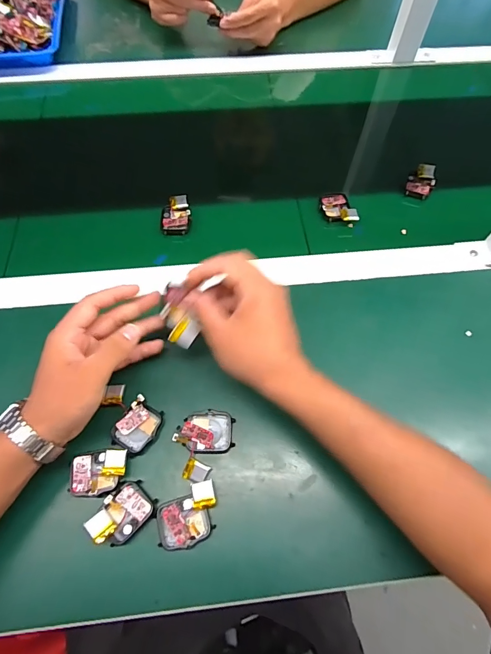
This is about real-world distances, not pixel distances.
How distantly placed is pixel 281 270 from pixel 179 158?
86.4 cm

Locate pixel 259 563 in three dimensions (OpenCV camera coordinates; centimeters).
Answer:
(1.2, 20.0, 31.1)

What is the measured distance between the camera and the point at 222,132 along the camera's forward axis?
3.422 feet

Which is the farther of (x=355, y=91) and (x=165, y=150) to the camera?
(x=165, y=150)

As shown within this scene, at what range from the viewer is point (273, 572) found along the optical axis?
0.307 metres

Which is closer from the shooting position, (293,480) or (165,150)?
(293,480)

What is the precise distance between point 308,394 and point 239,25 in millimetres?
621

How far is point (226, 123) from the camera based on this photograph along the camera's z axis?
3.378ft

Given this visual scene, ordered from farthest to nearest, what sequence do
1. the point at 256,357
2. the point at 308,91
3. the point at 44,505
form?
1. the point at 308,91
2. the point at 44,505
3. the point at 256,357

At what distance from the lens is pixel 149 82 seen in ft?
2.313

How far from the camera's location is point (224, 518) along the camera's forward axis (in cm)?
32.8

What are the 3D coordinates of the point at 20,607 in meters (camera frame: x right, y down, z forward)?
(-0.184, 0.230, 0.301)

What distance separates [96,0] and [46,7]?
15.5cm

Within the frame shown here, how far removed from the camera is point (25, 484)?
12.23 inches

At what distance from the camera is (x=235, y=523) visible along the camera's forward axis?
0.326m

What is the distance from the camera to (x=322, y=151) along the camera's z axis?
3.552 ft

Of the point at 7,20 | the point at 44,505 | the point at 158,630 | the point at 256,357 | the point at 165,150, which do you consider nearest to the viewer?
the point at 256,357

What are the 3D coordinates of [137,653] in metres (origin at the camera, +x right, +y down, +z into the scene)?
(-0.110, 0.333, 0.375)

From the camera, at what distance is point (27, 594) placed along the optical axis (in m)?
0.307

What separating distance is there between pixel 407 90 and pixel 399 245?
0.394 meters

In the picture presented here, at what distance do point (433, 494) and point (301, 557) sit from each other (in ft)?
0.410

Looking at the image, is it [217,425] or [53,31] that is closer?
[217,425]

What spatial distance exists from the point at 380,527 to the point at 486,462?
12.7 cm
